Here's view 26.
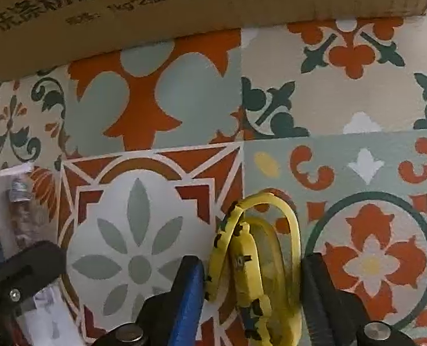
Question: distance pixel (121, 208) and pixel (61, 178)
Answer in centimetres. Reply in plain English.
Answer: The estimated distance from pixel (61, 178) to pixel (121, 208) is 4.0 centimetres.

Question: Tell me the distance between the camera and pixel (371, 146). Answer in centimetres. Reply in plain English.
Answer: The camera's distance to pixel (371, 146) comes out to 12.4 centimetres.

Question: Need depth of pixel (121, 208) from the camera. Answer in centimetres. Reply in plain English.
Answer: Pixel (121, 208) sits 15.1 centimetres from the camera.

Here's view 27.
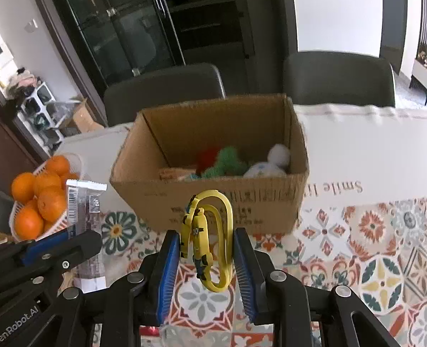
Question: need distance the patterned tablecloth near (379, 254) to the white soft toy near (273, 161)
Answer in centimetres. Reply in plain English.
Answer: The segment joining the patterned tablecloth near (379, 254) and the white soft toy near (273, 161) has a length of 23.6 centimetres.

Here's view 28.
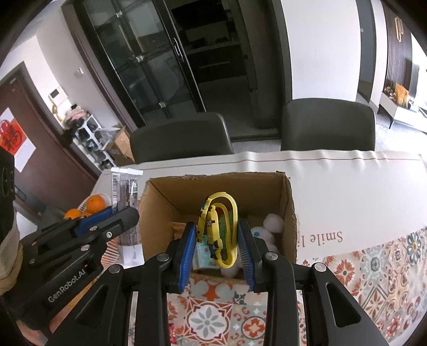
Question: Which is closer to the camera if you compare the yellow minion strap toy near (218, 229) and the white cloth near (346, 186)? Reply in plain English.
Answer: Comparing how far the yellow minion strap toy near (218, 229) and the white cloth near (346, 186) are from the camera, the nearer is the yellow minion strap toy.

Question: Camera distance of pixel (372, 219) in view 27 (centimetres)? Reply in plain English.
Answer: In camera coordinates, pixel (372, 219) in view 27 has a depth of 29.4 centimetres.

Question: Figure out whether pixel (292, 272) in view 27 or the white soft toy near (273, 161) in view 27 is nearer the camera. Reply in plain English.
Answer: When the white soft toy near (273, 161) in view 27 and pixel (292, 272) in view 27 are compared by distance to the camera, the closer is pixel (292, 272) in view 27.

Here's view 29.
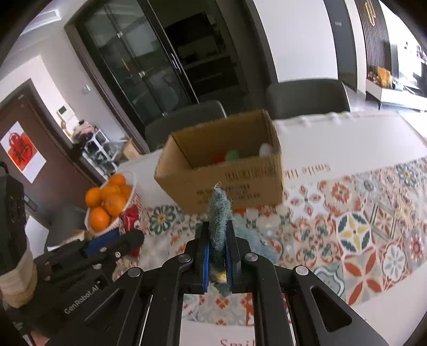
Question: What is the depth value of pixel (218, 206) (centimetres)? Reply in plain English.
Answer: From the lens, pixel (218, 206) is about 10.7 centimetres away.

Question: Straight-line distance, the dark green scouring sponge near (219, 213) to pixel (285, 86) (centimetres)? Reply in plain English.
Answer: A string stretched from the dark green scouring sponge near (219, 213) to pixel (285, 86) would measure 62.1 centimetres.

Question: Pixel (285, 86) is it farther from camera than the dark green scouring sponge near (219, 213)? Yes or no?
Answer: Yes

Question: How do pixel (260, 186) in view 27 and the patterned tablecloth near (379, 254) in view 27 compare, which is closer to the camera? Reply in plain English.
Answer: Between pixel (260, 186) in view 27 and the patterned tablecloth near (379, 254) in view 27, the lens is nearest to pixel (260, 186) in view 27.

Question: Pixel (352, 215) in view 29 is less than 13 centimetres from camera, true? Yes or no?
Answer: No

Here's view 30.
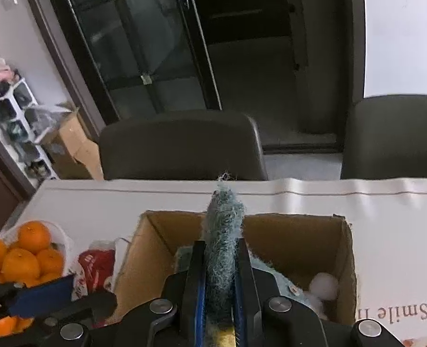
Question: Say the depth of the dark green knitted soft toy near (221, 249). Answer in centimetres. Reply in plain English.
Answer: In camera coordinates, the dark green knitted soft toy near (221, 249) has a depth of 10.2 centimetres.

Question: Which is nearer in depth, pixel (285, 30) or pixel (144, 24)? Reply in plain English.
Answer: Between pixel (285, 30) and pixel (144, 24), the one that comes first in depth is pixel (144, 24).

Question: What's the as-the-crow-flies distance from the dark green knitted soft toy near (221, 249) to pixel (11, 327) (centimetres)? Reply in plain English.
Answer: The direct distance between the dark green knitted soft toy near (221, 249) and pixel (11, 327) works out to 39.2 centimetres.

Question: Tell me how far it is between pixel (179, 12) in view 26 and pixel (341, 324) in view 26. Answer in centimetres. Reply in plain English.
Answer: The distance of pixel (179, 12) in view 26 from pixel (341, 324) in view 26 is about 12.3 centimetres.

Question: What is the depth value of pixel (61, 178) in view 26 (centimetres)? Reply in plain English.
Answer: The depth of pixel (61, 178) in view 26 is 16.5 centimetres.

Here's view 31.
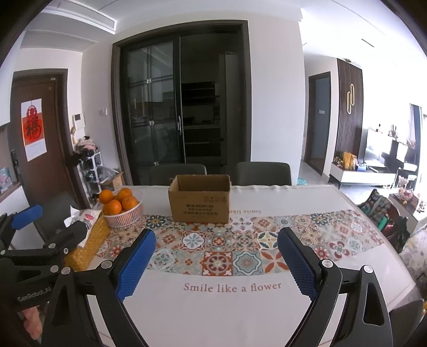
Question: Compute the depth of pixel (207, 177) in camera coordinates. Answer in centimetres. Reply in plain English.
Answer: The distance from the camera to pixel (207, 177) is 72.0 centimetres.

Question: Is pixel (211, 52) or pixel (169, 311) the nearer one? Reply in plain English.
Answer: Between pixel (211, 52) and pixel (169, 311), the lens is nearest to pixel (169, 311).

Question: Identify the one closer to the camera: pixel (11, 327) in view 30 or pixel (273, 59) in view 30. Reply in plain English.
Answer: Of pixel (11, 327) in view 30 and pixel (273, 59) in view 30, the one in front from the camera's view is pixel (11, 327) in view 30.

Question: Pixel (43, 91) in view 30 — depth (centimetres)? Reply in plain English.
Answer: Along the camera's viewing axis, pixel (43, 91) in view 30 is 155.3 centimetres out.

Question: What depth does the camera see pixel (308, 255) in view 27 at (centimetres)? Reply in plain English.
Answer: Pixel (308, 255) in view 27 lies at roughly 28.9 centimetres from the camera.

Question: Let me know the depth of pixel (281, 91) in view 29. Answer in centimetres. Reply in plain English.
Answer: Looking through the camera, pixel (281, 91) in view 29 is about 51.9 centimetres away.

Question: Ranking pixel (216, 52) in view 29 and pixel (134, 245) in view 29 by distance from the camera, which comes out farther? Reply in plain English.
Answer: Comparing pixel (216, 52) in view 29 with pixel (134, 245) in view 29, the object at greater depth is pixel (216, 52) in view 29.

